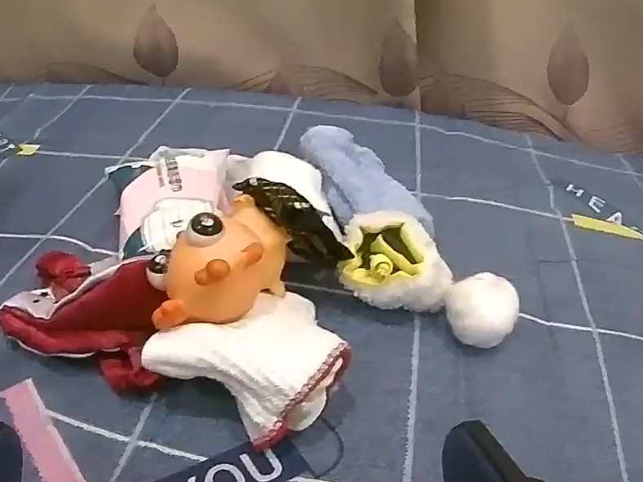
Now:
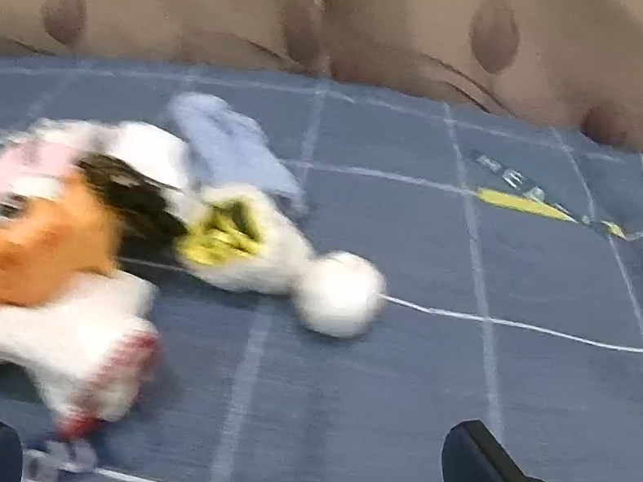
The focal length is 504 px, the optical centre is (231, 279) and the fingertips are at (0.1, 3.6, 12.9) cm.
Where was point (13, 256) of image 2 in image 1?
[218, 273]
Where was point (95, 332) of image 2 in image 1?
[296, 346]
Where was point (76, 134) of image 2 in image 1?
[210, 160]
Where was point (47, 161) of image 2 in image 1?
[190, 185]
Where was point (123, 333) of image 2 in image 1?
[330, 347]
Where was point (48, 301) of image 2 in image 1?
[239, 318]
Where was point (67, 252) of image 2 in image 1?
[258, 271]
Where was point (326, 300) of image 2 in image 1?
[478, 314]
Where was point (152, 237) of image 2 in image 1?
[314, 260]
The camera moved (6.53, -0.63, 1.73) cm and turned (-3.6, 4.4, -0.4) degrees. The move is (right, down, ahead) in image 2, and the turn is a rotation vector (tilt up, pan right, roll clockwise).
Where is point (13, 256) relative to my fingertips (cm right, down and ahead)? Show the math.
Same point in image 1: (218, 273)
Lens distortion: too large to triangulate
Estimated depth ≈ 18.8 cm
Right of the camera ≈ -8.7 cm
Down from the camera ≈ -0.9 cm
From the fingertips = (right, down, depth) - fingertips = (-8.7, -0.9, 18.8) - (0.1, 3.6, 12.9) = (-8.8, -4.5, 5.9) cm
Is that point where the fingertips would close? no
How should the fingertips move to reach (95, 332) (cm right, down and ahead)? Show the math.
Same point in image 1: (296, 346)
Lens distortion: small
With the camera's turn undone = (296, 346) rotated by (3.6, -4.4, 0.4) degrees = (256, 314)
Disparity in x = 256 - 95 = 161 px
Pixels from centre = 256 - 231 = 25 px
Depth = (focal length × move right - pixels from centre × move ahead) / disparity = (504 × 6.53 - 25 × 1.73) / 161 = (3291.12 - 43.25) / 161 = 3247.87 / 161 = 20.2 cm
Right of the camera ≈ -5.6 cm
Down from the camera ≈ 2.2 cm
From the fingertips = (right, down, depth) - fingertips = (-5.6, 2.2, 20.2) - (0.1, 3.6, 12.9) = (-5.7, -1.4, 7.3) cm
Is that point where the fingertips would close? no
